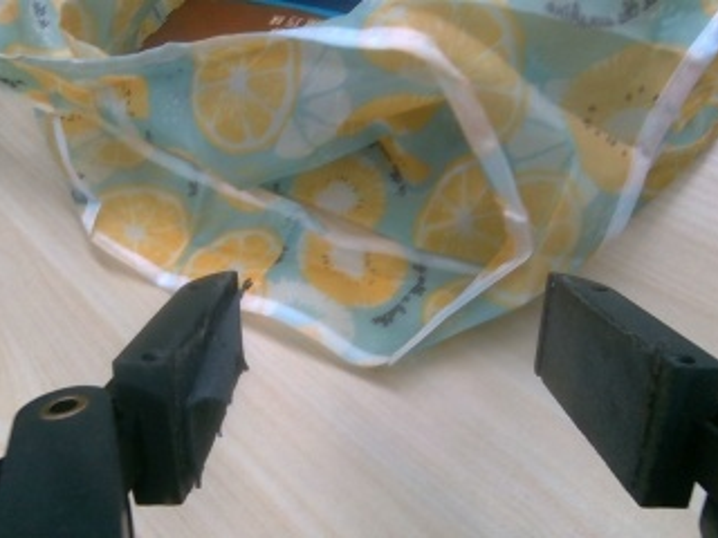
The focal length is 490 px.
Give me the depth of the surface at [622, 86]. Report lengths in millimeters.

148 millimeters, roughly.

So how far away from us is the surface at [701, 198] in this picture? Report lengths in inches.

8.4 inches, roughly.

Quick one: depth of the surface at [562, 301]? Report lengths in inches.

I'd say 3.6 inches.

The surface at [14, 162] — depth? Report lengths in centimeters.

I'd estimate 26.0 centimeters.

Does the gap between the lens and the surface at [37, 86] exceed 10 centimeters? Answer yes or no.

yes

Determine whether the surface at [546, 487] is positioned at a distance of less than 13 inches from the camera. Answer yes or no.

yes

